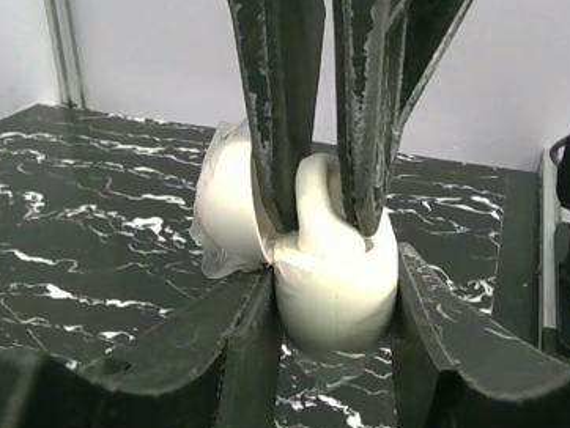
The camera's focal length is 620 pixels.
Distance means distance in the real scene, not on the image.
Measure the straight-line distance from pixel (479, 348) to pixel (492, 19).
around 742mm
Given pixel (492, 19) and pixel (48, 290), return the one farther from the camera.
pixel (492, 19)
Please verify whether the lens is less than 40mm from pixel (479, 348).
no
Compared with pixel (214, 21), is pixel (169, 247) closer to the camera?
yes
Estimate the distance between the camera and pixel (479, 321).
around 94mm
